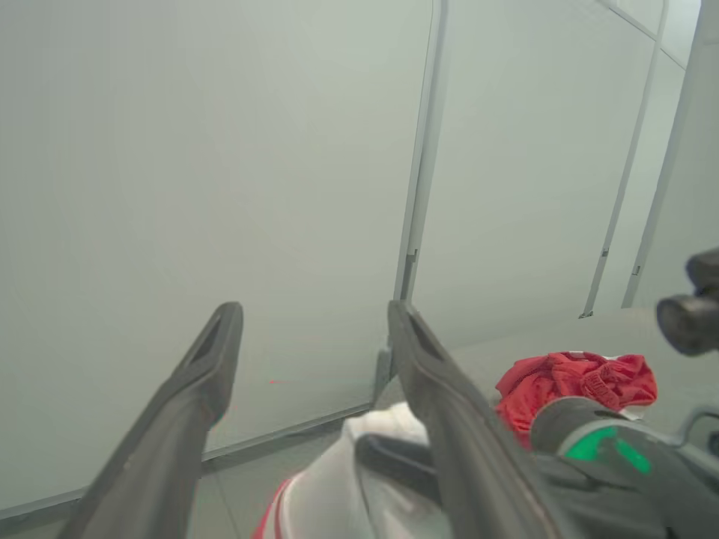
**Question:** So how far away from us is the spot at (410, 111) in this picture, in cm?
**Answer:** ~84.7 centimetres

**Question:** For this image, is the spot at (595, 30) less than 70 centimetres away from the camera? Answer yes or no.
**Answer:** no

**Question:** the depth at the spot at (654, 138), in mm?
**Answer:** ~1609 millimetres

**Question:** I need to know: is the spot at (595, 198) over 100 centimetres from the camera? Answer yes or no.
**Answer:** yes

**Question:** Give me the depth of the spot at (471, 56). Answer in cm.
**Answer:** ~90.4 centimetres

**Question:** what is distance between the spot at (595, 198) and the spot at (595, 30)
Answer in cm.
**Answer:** ~57.2 centimetres

